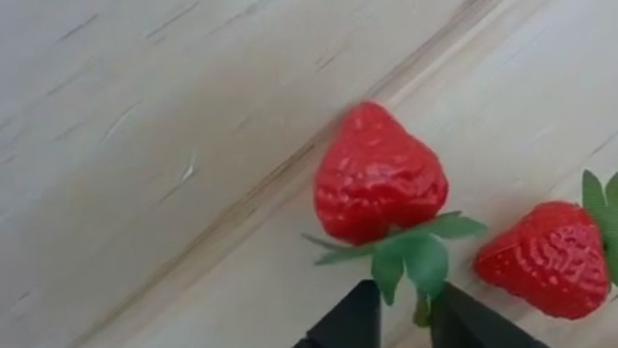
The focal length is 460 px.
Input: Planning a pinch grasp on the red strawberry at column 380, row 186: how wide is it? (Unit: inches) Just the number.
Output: 1.1
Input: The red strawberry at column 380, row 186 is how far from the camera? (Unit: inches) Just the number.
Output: 3.9
